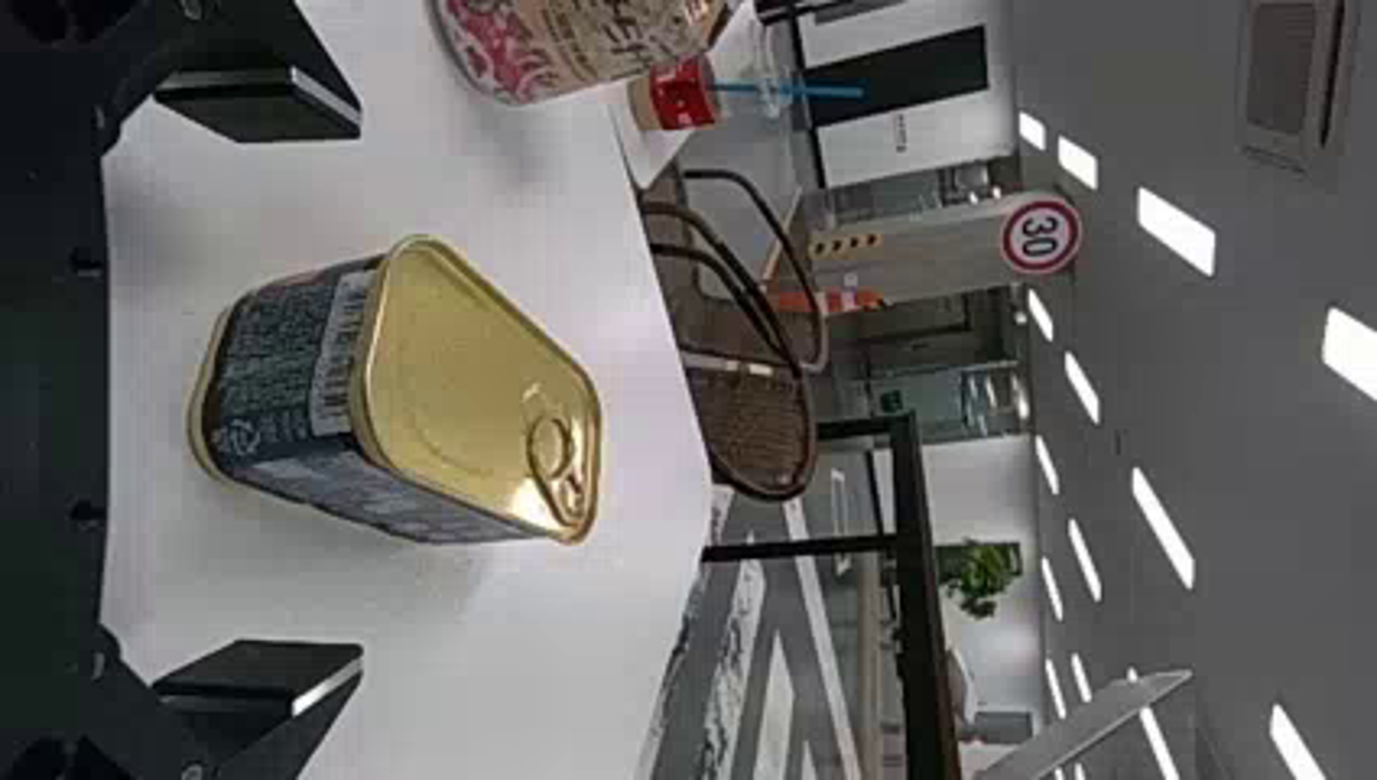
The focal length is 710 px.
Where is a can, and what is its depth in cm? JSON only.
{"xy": [394, 407], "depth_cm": 14.2}
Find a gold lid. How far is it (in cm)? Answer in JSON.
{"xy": [475, 407], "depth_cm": 16.9}
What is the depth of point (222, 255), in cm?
16.1
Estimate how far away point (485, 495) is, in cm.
16.8
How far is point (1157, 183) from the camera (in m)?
4.36
